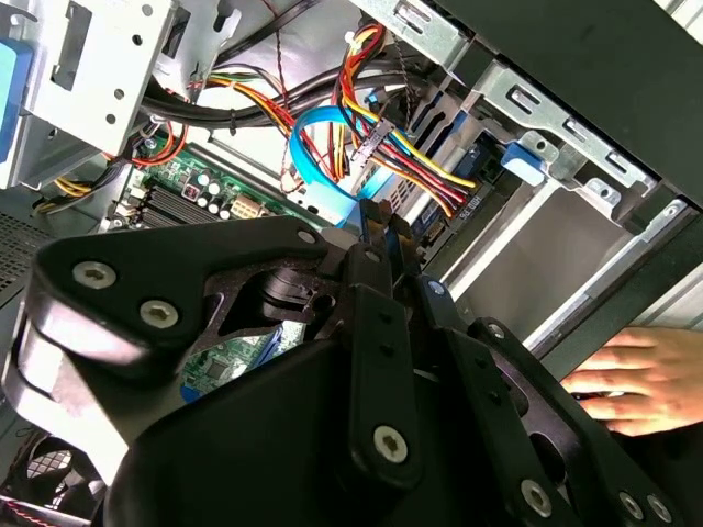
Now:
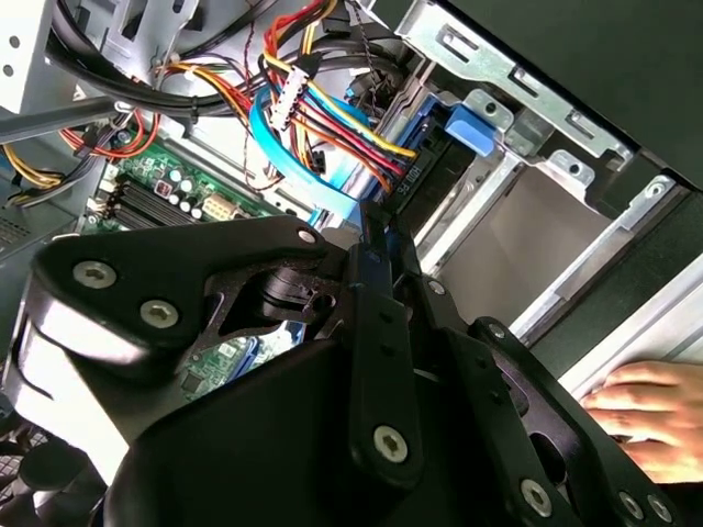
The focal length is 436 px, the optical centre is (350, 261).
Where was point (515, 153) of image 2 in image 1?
[555, 179]
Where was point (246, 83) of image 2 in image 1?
[283, 97]
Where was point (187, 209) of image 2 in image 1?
[215, 210]
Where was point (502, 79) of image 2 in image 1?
[557, 127]
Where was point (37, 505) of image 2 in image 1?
[94, 493]
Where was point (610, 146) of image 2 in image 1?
[638, 178]
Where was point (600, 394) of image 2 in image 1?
[587, 358]
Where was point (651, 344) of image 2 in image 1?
hidden
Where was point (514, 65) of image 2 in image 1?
[568, 116]
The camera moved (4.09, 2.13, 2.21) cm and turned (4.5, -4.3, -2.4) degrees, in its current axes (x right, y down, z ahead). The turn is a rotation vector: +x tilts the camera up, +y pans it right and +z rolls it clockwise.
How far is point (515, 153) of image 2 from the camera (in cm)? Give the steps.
Same point in image 1: (555, 179)
Lens distortion: small
With the camera's turn undone = (555, 179) rotated by (-4.5, 4.3, 2.4) degrees = (597, 221)
Parallax in x = 597 - 515 = 82 px
Pixels from centre = 597 - 350 = 247 px
Depth = (focal length * move right - pixels from centre * move ahead) / parallax = (436 * 4.09 - 247 * 2.21) / 82 = (1783.24 - 545.87) / 82 = 1237.37 / 82 = 15.1 cm
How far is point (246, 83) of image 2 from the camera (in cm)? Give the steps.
Same point in image 1: (283, 97)
Lens distortion: small
With the camera's turn undone = (283, 97) rotated by (-4.5, 4.3, 2.4) degrees = (323, 134)
Parallax in x = 323 - 246 = 77 px
Pixels from centre = 323 - 350 = -27 px
Depth = (focal length * move right - pixels from centre * move ahead) / parallax = (436 * 4.09 - (-27) * 2.21) / 77 = (1783.24 - (-59.67)) / 77 = 1842.91 / 77 = 23.9 cm
